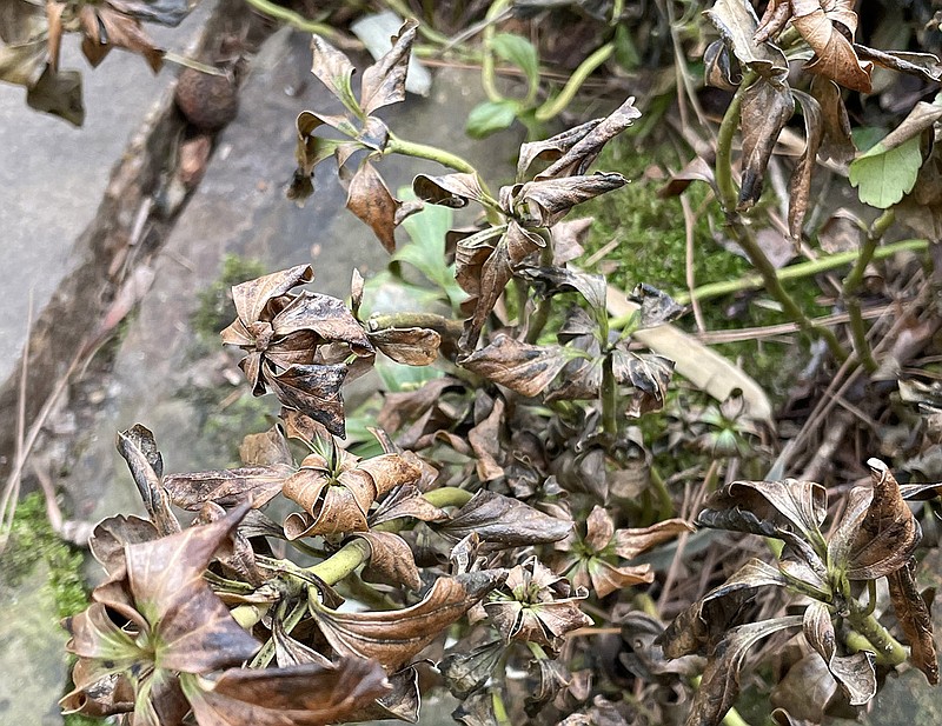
How much more remote from the camera is the green leaf near (887, 173) than the frost-damaged leaf near (408, 621)? Answer: 99 millimetres.
From this vantage point, how far off is the green stem near (748, 234)? Answer: 491 millimetres.
What's the z-distance of the point at (724, 338) from the camera? Answer: 647 millimetres.
